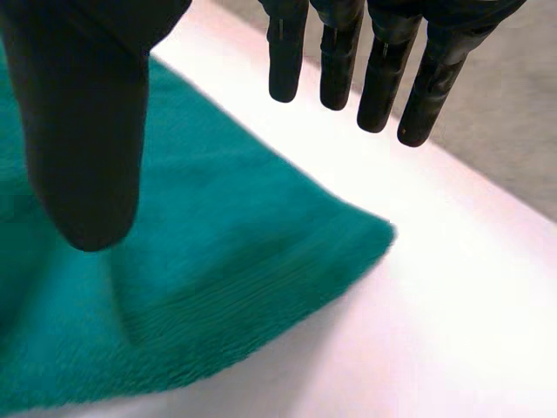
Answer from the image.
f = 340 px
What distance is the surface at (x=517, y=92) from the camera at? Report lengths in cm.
52.5 cm.
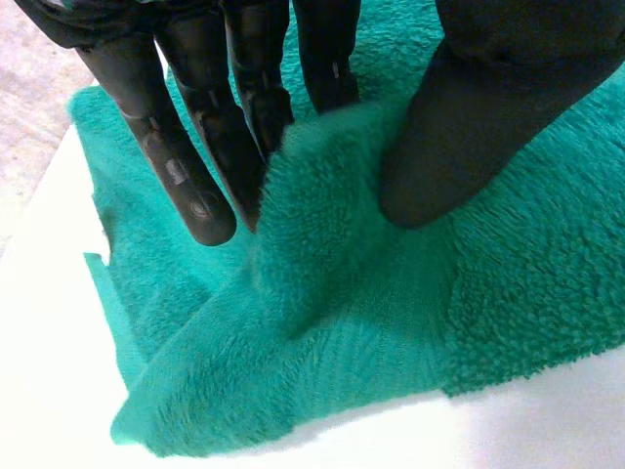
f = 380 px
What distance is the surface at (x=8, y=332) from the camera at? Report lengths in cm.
36.5 cm.
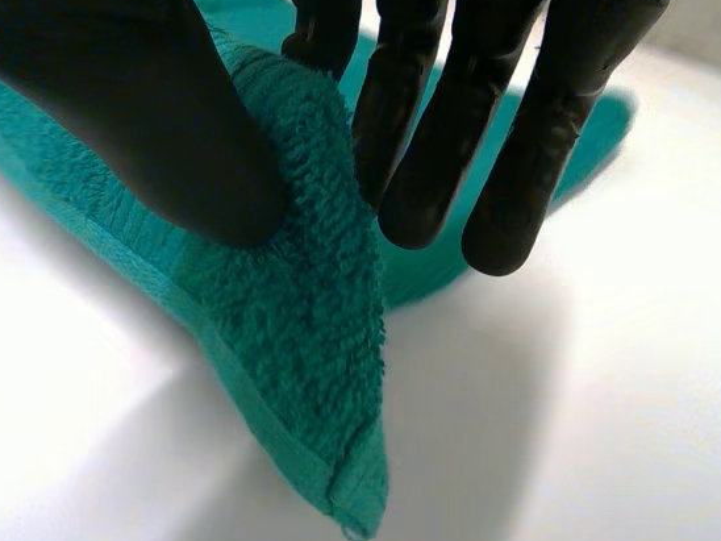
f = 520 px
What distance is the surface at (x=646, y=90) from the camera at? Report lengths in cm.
45.9 cm.
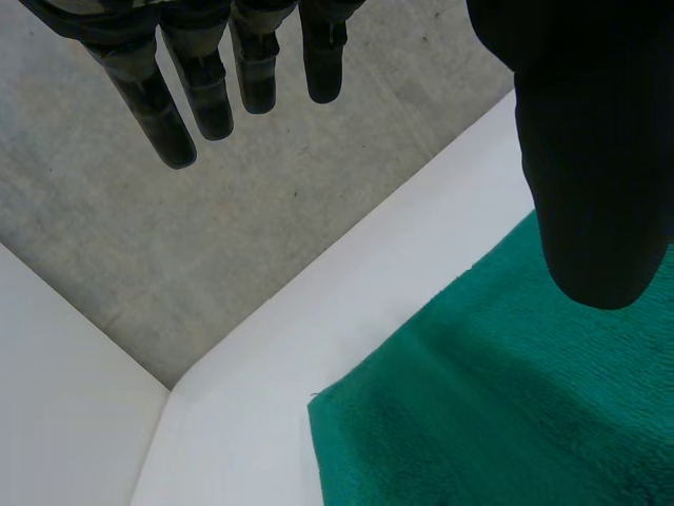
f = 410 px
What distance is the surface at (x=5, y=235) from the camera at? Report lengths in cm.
57.6 cm.
